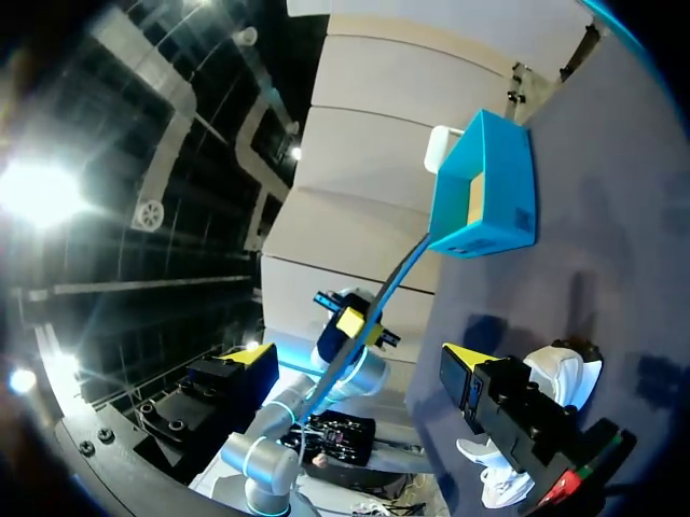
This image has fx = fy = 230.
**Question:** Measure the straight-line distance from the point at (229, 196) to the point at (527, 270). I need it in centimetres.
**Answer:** roughly 482.9 centimetres

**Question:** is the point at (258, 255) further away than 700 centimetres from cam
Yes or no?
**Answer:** no

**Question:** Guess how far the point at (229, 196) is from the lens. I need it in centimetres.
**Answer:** roughly 389.7 centimetres

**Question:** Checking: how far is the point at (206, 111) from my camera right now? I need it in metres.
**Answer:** roughly 2.530 metres

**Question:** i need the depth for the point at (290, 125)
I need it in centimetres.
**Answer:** roughly 466.2 centimetres

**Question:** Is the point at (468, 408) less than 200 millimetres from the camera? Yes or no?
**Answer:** yes

